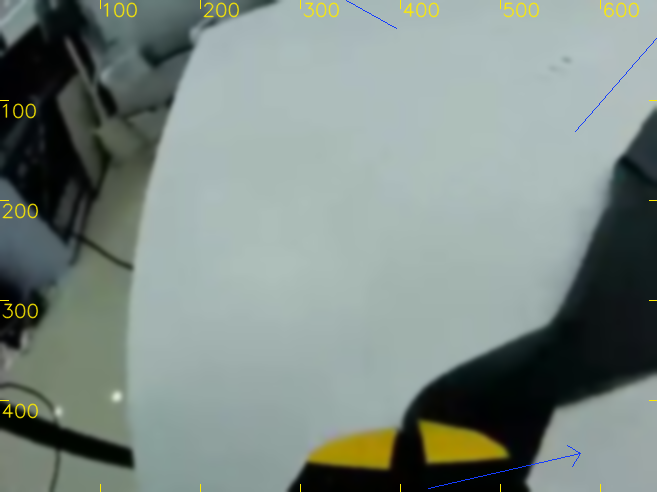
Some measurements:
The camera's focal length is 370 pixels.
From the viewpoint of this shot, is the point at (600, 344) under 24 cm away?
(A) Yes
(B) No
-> A
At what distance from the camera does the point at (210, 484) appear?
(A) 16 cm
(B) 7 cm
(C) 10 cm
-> A
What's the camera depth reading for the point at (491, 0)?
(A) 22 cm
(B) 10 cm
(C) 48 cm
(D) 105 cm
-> C
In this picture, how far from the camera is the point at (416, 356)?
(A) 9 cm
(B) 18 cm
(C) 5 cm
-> B
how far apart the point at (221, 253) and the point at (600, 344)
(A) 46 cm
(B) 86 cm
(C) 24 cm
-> C
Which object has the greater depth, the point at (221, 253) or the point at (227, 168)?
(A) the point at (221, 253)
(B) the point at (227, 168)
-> B
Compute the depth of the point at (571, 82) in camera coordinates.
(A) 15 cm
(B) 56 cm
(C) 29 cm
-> C
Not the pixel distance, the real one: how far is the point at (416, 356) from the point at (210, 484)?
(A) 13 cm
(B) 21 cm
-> A
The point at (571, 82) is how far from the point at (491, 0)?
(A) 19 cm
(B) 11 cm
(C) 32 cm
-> C
